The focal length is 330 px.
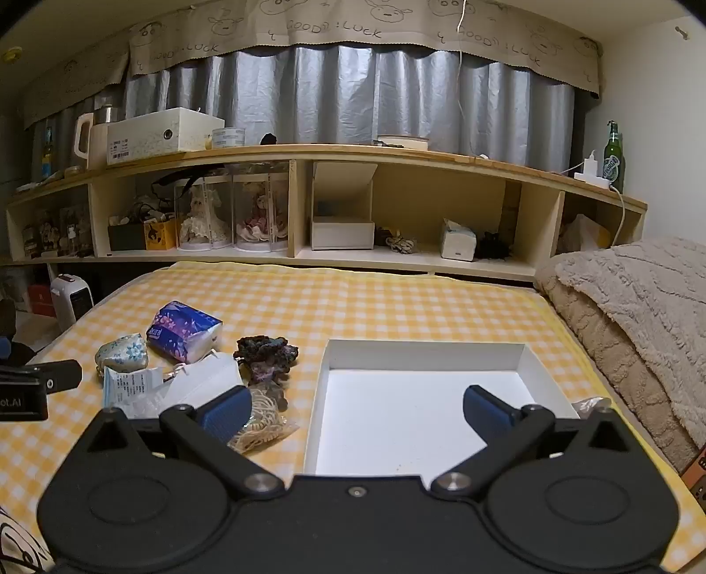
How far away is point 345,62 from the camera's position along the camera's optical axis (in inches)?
33.24

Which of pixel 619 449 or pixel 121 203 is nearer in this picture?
pixel 619 449

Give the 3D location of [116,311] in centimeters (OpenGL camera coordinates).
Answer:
(-49.6, -1.3, -53.9)

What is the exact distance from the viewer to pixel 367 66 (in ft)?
2.805

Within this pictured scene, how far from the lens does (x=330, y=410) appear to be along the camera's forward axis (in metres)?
0.405

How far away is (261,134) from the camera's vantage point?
0.963m

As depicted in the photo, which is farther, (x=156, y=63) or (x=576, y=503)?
(x=156, y=63)

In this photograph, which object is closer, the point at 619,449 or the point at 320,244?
the point at 619,449

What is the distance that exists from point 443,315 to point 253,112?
2.939 ft

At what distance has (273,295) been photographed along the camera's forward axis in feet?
2.196

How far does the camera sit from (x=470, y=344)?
475 mm

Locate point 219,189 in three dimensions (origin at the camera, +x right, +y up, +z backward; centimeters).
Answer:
(-40.7, 33.9, -85.4)

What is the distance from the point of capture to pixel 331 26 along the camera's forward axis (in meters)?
0.774

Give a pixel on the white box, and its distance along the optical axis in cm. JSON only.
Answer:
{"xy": [423, 353], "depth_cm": 47.8}

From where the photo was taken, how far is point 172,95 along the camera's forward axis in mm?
895

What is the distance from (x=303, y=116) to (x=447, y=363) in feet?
2.941

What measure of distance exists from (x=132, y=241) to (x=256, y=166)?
1.600 ft
